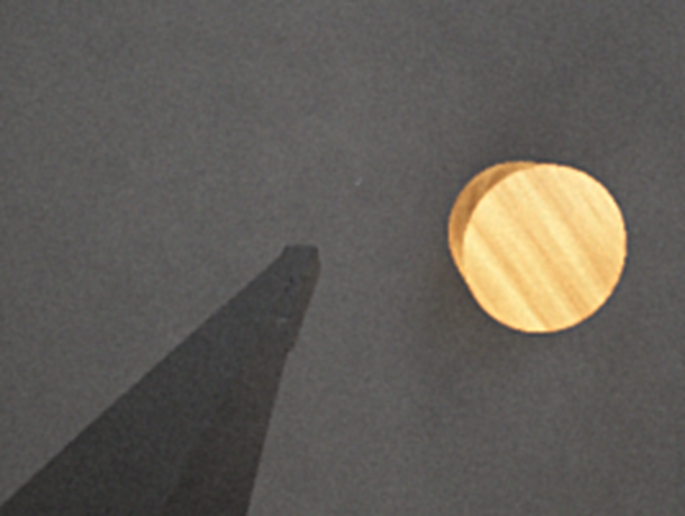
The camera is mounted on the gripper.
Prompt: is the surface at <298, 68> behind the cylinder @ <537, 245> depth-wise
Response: Yes.

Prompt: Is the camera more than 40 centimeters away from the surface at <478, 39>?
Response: No.

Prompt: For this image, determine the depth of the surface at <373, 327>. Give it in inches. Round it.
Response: That's 7 inches.

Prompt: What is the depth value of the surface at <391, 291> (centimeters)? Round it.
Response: Somewhere near 19 centimeters.

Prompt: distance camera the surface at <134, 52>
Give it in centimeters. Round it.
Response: About 18 centimeters.

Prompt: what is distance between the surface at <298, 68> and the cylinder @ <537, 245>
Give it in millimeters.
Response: Approximately 96 millimeters.

